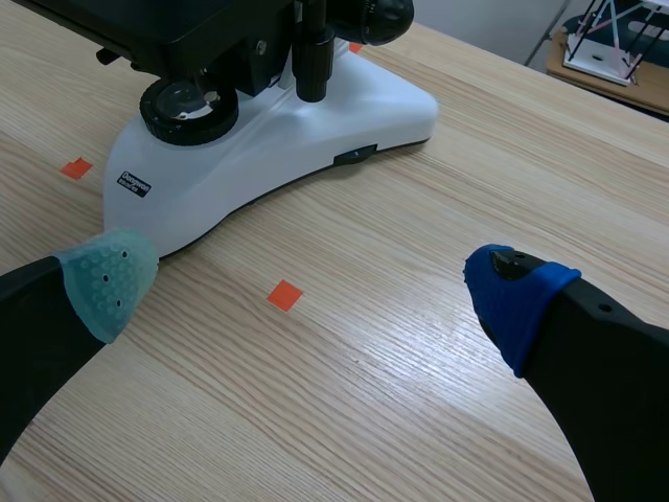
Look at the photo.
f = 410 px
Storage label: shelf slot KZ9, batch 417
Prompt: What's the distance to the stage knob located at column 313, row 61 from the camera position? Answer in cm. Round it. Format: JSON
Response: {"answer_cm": 26}

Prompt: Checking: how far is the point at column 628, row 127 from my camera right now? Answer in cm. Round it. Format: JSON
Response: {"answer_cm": 43}

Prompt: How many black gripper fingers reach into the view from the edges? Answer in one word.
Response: Two

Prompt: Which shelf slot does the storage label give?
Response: The label gives shelf slot KZ9.

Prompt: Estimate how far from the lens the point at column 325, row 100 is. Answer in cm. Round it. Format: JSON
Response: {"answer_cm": 33}

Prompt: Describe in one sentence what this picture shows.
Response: A microscope with a white base and black parts stands on a light wooden table, with two black gripper fingers reaching in from the sides.

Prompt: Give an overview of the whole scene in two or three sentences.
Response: A microscope with a white base sits at the top left of a light wood-grain tabletop marked with small orange-red squares. Two black gripper fingers come in from the left and right, one with a teal tip cover and the other with a dark blue one. In the top right background, a structure of thin rods stands on a white base on another wooden surface.

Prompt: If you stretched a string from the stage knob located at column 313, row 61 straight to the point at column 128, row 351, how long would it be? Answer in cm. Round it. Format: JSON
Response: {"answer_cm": 22}

